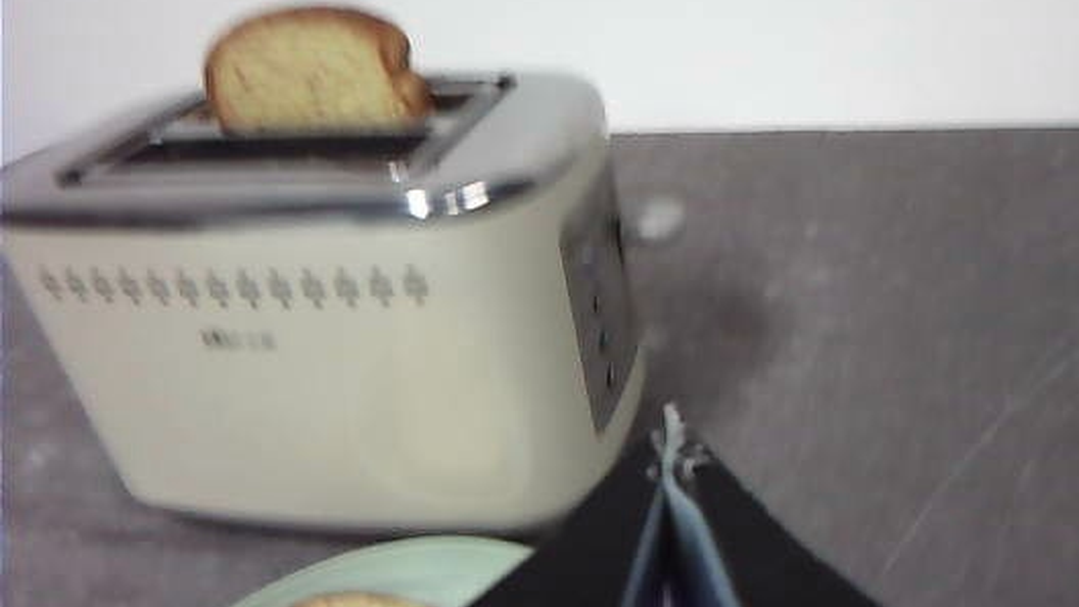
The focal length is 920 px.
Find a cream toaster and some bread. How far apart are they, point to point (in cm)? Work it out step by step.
Cream toaster: at (342, 330), depth ≈ 35.2 cm
Bread: at (297, 70), depth ≈ 40.9 cm
Gap in the image plane ≈ 11.9 cm
Depth gap = 40.9 − 35.2 = 5.7 cm
Straight-line distance = √(gap in the image plane² + depth gap²) = √(11.9² + 5.7²) = 13.2 cm
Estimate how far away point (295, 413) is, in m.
0.38
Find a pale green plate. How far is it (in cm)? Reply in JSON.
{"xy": [442, 571], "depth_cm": 38.4}
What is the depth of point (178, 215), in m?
0.34
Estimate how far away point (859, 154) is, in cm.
75.1
